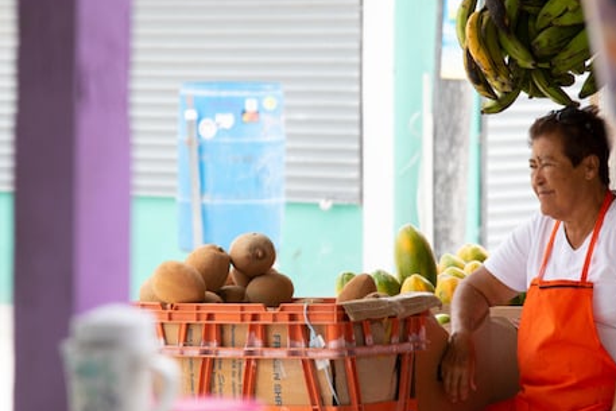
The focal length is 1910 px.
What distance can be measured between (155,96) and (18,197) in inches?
513

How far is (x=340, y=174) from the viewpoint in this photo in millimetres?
14954

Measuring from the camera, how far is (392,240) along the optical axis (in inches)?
563

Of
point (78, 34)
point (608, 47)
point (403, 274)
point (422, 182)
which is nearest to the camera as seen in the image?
point (608, 47)

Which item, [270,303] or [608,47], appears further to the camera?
[270,303]

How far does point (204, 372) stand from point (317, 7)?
9.67 m

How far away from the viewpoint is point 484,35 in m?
5.97

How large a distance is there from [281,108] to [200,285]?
8.59 meters

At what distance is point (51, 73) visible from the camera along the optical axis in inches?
110

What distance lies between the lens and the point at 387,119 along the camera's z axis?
14211 mm

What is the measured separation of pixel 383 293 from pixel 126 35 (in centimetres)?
432

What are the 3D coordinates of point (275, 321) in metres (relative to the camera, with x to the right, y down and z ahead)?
(-0.09, 0.32, 5.35)

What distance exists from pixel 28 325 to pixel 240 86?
11.2 metres

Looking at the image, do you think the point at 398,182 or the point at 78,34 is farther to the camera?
the point at 398,182

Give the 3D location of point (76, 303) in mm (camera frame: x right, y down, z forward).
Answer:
(-337, 143, 2779)

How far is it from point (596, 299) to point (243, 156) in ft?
27.3

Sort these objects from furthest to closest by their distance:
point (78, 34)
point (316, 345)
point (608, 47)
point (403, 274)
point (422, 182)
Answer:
point (422, 182) > point (403, 274) > point (316, 345) > point (78, 34) > point (608, 47)

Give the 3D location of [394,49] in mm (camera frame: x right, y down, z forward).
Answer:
(639, -1157, 14114)

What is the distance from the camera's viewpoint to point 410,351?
220 inches

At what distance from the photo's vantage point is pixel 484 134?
1466 cm

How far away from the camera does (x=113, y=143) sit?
289cm

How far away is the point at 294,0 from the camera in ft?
49.0

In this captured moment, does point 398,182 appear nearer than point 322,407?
No
